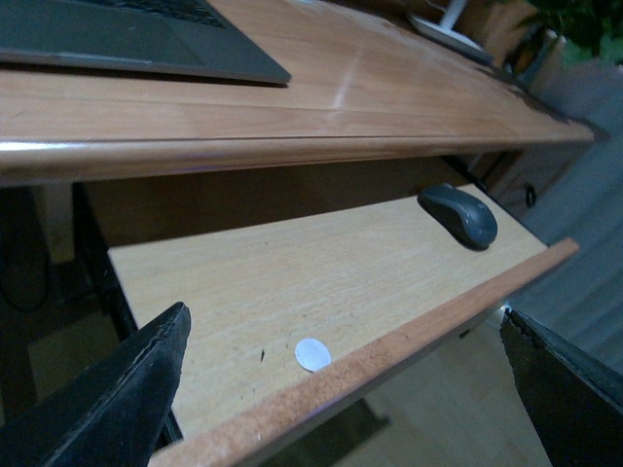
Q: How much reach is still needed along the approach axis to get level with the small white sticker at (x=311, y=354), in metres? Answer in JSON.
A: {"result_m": 0.099}
